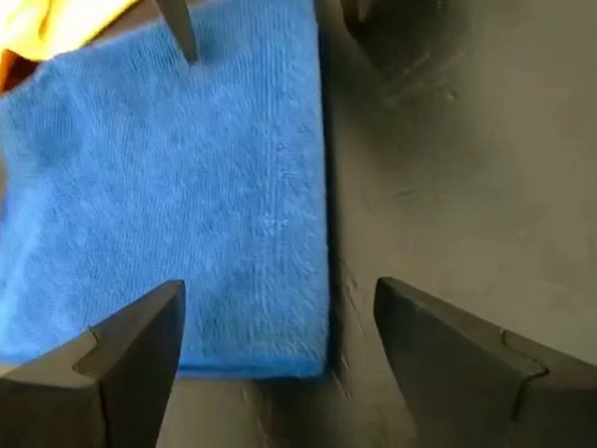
How far is the blue towel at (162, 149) from where the picture was taken in millimetres?
Answer:
159
Up or down, and how much, to bring the fingers in line with the cloth at (32, 30) in the wrist camera picture in millimetres?
Answer:
up 82
how far sideways is the blue towel from the tool tip
[millimetres]
Answer:
left 41
can u tell if the cloth at (32, 30) is left or right of gripper
Answer:
left
How far ahead of the fingertips, along the gripper's axis, is the cloth at (32, 30) in millimetres?
Answer:
170
